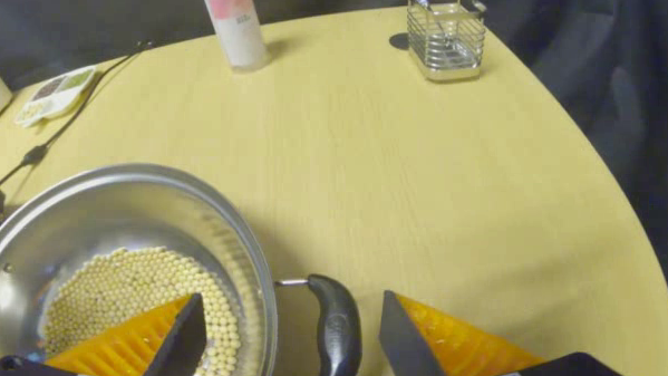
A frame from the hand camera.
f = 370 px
Which is closest to the camera between point (496, 56) and point (320, 338)?
=> point (320, 338)
How far away from the viewer does point (243, 321) sit, in cm? Round it. Spell it out.
=> twenty-four centimetres
What's the z-distance of point (497, 201) from the camera, in cm? Round it. Spell it out.
=> thirty centimetres
Depth estimate for point (427, 161), please. [cm] Round it. Spell it out.
=> thirty-three centimetres
Can you tell how far point (189, 281) is from the camera, in cm? Round it. Spell it out.
=> twenty-seven centimetres
distance camera point (282, 264)
[cm] Round it. Spell it out.
=> twenty-eight centimetres
